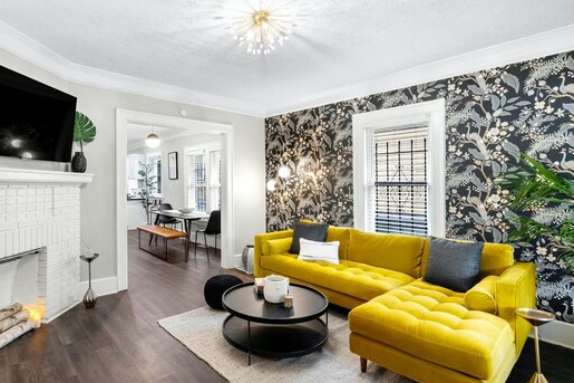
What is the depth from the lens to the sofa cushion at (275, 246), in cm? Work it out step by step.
Opposite edges: (261, 248), (291, 244)
True size parallel to the image plane ≈ 38.7 cm
Apparent size = √((291 − 261)² + (248 − 244)²) = 30 px
Focal length ≈ 320 px
Distance = focal length × true size / apparent size = 320 × 38.7 / 30 = 412.8 cm
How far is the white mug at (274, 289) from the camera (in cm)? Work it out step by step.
Opposite edges: (276, 275), (276, 304)
True size parallel to the image plane ≈ 24.0 cm
Apparent size = 304 − 275 = 29 px
Distance = focal length × true size / apparent size = 320 × 24.0 / 29 = 264.8 cm
